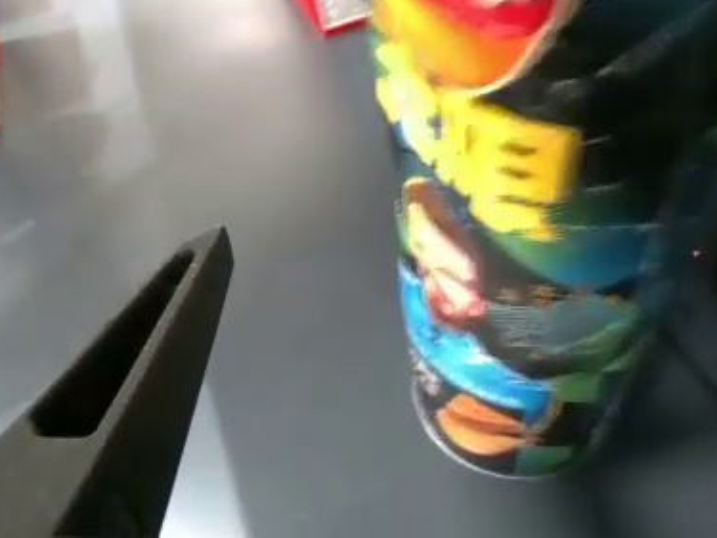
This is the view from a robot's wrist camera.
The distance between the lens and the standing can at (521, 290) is 0.11 metres.
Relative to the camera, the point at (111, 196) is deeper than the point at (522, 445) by 0.14 metres.
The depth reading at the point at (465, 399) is 0.16 metres.
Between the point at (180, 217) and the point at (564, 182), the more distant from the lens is the point at (180, 217).
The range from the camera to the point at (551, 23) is 0.07 metres.
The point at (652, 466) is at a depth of 0.19 metres.
